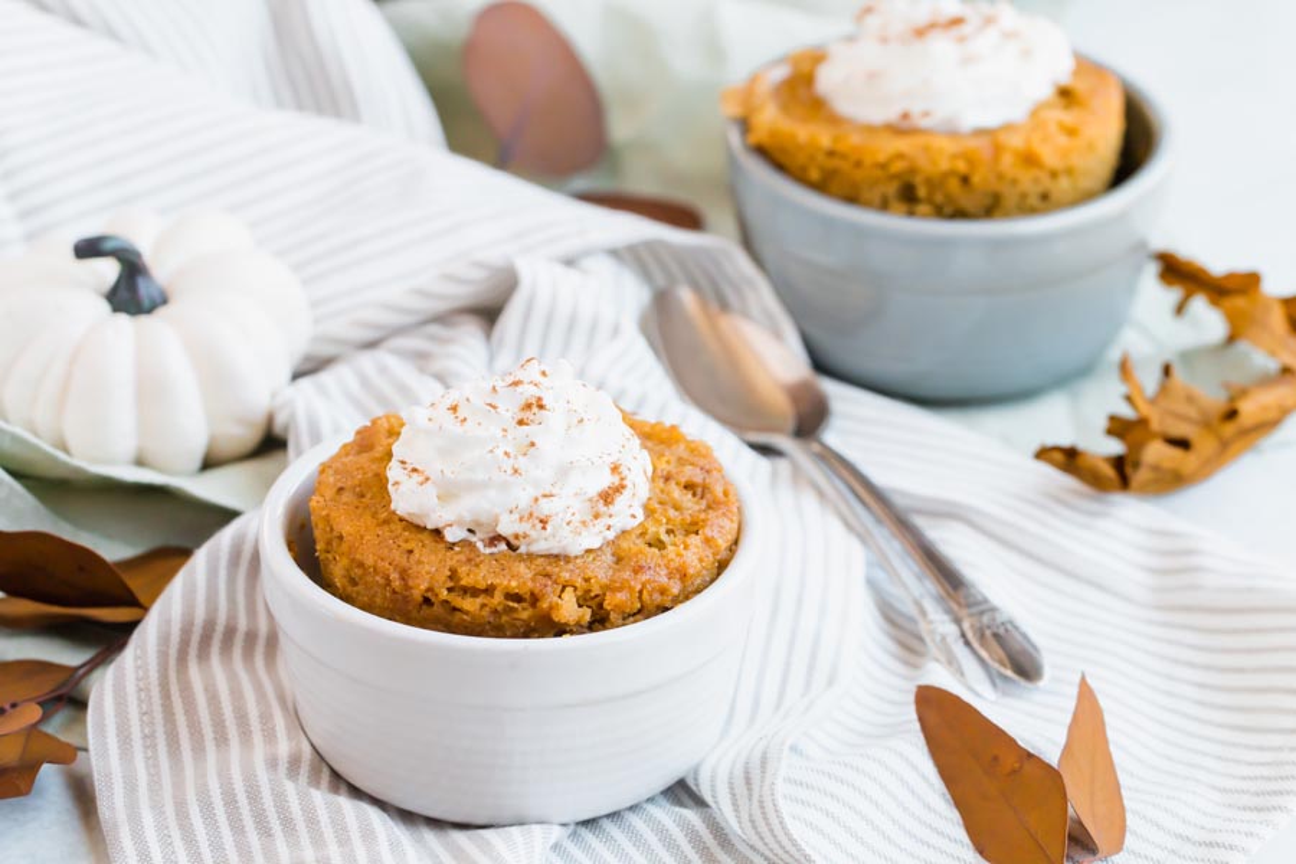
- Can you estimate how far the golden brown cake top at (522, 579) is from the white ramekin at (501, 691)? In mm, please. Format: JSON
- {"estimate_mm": 21}
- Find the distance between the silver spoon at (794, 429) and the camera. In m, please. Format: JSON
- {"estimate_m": 0.546}
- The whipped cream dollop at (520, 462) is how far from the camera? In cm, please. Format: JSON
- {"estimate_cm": 40.7}
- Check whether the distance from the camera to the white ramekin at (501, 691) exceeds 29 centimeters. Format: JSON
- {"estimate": true}
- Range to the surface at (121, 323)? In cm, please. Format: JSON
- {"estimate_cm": 50.0}
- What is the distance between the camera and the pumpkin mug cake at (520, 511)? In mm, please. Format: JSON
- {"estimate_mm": 404}
